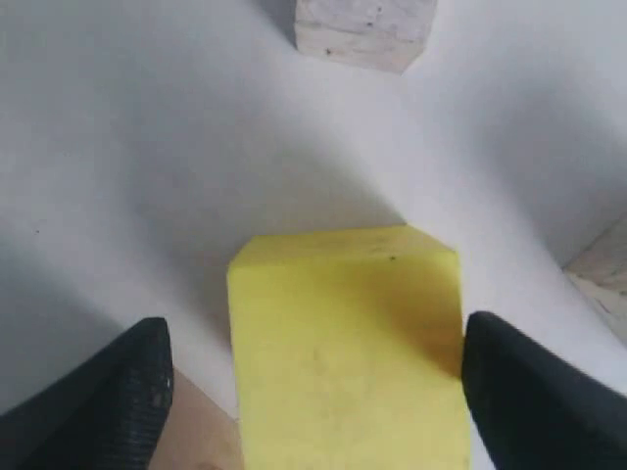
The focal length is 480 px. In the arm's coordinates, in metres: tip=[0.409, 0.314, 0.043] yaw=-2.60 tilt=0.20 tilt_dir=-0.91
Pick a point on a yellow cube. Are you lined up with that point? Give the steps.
Yellow cube: at (347, 315)
Spot straight below the gripper: (318, 351)
Offset right in the image: about 0.007 m
Offset up in the image: about 0.009 m
Image right, in the arm's axes = (cos(yaw), sin(yaw)) = (cos(-2.60), sin(-2.60)) = (-0.857, -0.516)
Image up, in the arm's axes = (-sin(yaw), cos(yaw)) = (0.516, -0.857)
Move = offset right * image right + offset up * image up = 0.007 * (-0.857, -0.516) + 0.009 * (0.516, -0.857) = (-0.001, -0.011) m
Goal = tip + move = (0.409, 0.314) + (-0.001, -0.011) = (0.408, 0.303) m
Length of the move = sqrt((-0.001)^2 + (-0.011)^2) = 0.011 m
Lined up (within 0.02 m)? 0.011 < 0.02, so yes
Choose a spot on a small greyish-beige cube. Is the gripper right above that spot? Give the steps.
Small greyish-beige cube: at (382, 34)
Spot straight below the gripper: (318, 351)
Offset right in the image: about 0.016 m
Offset up in the image: about 0.080 m
Image right, in the arm's axes = (cos(yaw), sin(yaw)) = (cos(-2.60), sin(-2.60)) = (-0.857, -0.516)
Image up, in the arm's axes = (-sin(yaw), cos(yaw)) = (0.516, -0.857)
Move = offset right * image right + offset up * image up = 0.016 * (-0.857, -0.516) + 0.080 * (0.516, -0.857) = (0.028, -0.077) m
Goal = tip + move = (0.409, 0.314) + (0.028, -0.077) = (0.437, 0.237) m
Length of the move = sqrt(0.028^2 + (-0.077)^2) = 0.082 m
Lined up (within 0.02 m)? 0.082 >= 0.02, so no
